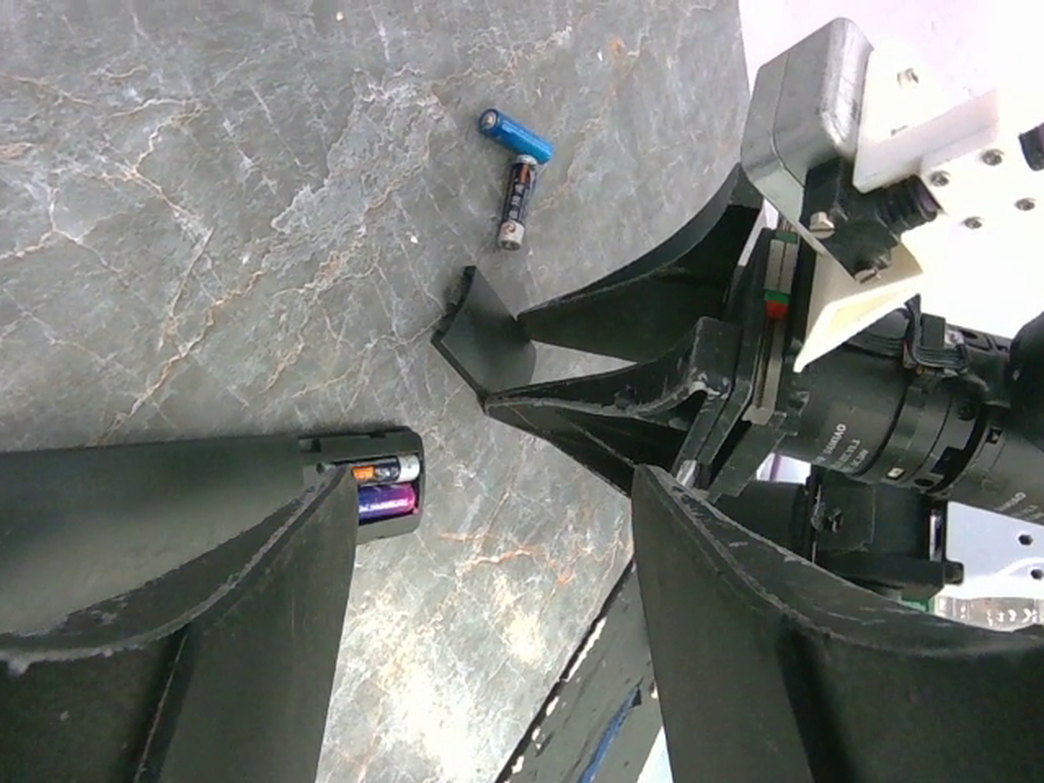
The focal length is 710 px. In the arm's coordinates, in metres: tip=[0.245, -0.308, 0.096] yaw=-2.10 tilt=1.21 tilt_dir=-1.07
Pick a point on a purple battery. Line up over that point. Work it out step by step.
Purple battery: pixel (382, 501)
Spot straight below the gripper: (270, 469)
Error right in the image ~ 0.045 m
Error up in the image ~ -0.013 m
Image right, in the arm's axes = (cos(yaw), sin(yaw)) = (cos(-2.10), sin(-2.10)) = (-0.505, -0.863)
Image up, in the arm's axes = (-sin(yaw), cos(yaw)) = (0.863, -0.505)
Move = error right * image right + error up * image up = 0.045 * (-0.505, -0.863) + (-0.013) * (0.863, -0.505) = (-0.034, -0.032) m
Target = tip + move = (0.245, -0.308) + (-0.034, -0.032) = (0.211, -0.340) m
Length of the move = sqrt((-0.034)**2 + (-0.032)**2) = 0.047 m
Lined up to begin with (within 0.02 m)? 0.047 >= 0.02, so no
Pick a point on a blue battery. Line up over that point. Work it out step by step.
Blue battery: pixel (498, 126)
Spot straight below the gripper: (270, 469)
Error right in the image ~ 0.106 m
Error up in the image ~ 0.133 m
Image right, in the arm's axes = (cos(yaw), sin(yaw)) = (cos(-2.10), sin(-2.10)) = (-0.505, -0.863)
Image up, in the arm's axes = (-sin(yaw), cos(yaw)) = (0.863, -0.505)
Move = error right * image right + error up * image up = 0.106 * (-0.505, -0.863) + 0.133 * (0.863, -0.505) = (0.061, -0.159) m
Target = tip + move = (0.245, -0.308) + (0.061, -0.159) = (0.306, -0.467) m
Length of the move = sqrt(0.061**2 + (-0.159)**2) = 0.170 m
Lined up to begin with (within 0.02 m)? 0.170 >= 0.02, so no
